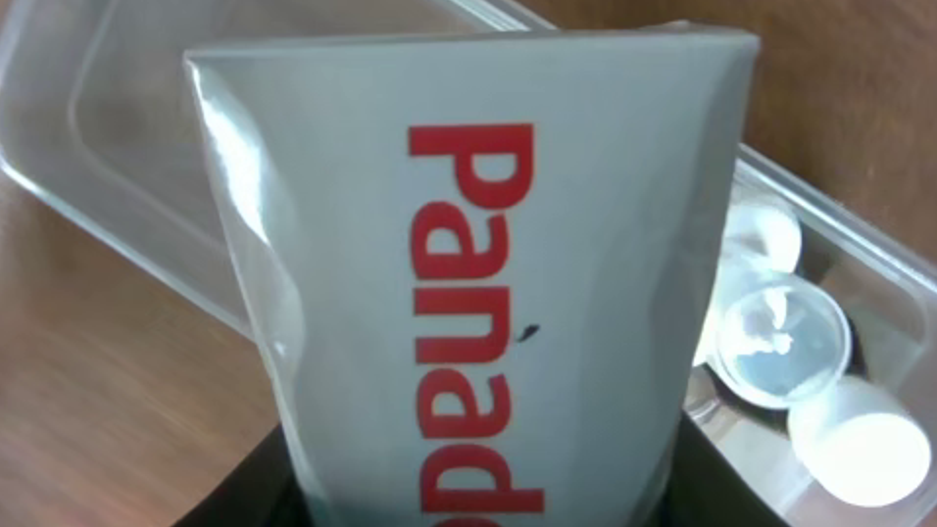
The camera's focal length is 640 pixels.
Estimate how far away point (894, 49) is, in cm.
26.0
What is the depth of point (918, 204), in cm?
26.7
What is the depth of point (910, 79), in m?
0.260
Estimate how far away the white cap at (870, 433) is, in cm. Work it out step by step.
Real size ≈ 2.9 cm
Edges: (818, 479), (901, 407)
Size in the image = √((901 - 818)² + (479 - 407)²) = 110 px
Distance from the camera = focal length · real size / size in the image = 640 · 2.9 / 110 = 16.9 cm
